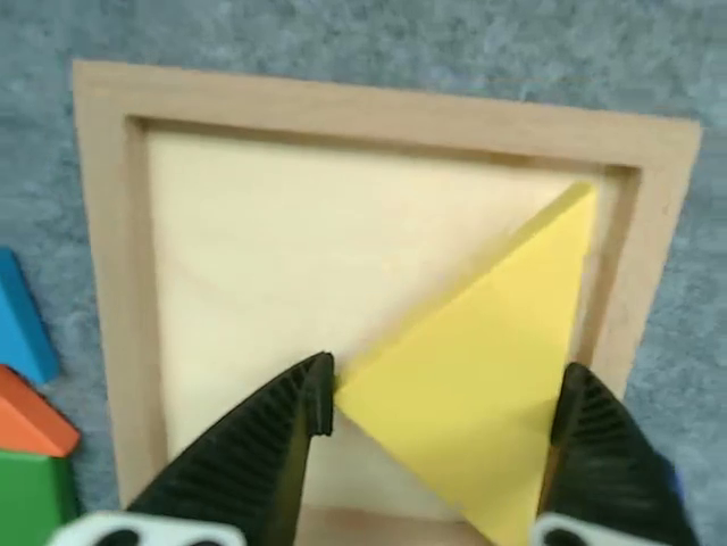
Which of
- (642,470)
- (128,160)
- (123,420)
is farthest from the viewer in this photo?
(123,420)

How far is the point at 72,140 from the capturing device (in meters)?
0.113

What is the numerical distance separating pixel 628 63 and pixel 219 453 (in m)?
0.105

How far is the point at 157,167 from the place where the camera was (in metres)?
0.110

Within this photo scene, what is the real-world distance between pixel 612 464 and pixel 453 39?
83 millimetres

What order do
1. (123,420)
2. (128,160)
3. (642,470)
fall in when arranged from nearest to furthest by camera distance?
(642,470) → (128,160) → (123,420)

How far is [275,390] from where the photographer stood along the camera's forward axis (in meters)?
0.105

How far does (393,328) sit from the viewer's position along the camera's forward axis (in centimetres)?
12.2

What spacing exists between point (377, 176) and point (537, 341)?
0.158ft

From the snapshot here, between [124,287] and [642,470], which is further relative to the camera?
[124,287]

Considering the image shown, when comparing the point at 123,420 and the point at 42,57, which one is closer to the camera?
the point at 42,57

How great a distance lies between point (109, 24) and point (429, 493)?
13.4 centimetres

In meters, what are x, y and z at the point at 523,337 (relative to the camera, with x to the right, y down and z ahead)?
(0.030, 0.013, 0.106)

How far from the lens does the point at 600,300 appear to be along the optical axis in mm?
112

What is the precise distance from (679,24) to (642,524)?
8.9 centimetres

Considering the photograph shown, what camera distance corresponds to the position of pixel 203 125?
0.353 ft

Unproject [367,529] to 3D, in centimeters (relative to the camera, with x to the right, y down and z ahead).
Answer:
(-0.3, 7.0, 14.0)

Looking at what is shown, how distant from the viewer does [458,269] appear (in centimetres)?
11.6

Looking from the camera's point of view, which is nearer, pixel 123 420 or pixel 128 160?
pixel 128 160

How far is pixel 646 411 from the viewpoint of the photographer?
0.419 feet

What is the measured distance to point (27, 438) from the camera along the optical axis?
0.132 metres

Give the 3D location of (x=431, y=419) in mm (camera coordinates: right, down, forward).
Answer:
(12, 32, 114)

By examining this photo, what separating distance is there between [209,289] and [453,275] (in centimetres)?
5.7
